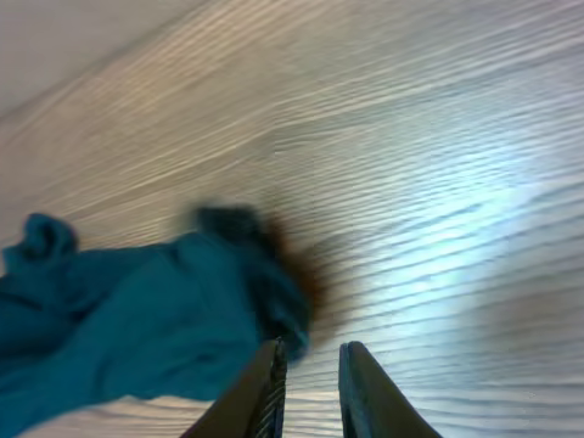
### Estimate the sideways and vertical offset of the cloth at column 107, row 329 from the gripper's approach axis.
Left 0.189 m / down 0.174 m

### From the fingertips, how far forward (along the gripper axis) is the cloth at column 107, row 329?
0.214 m

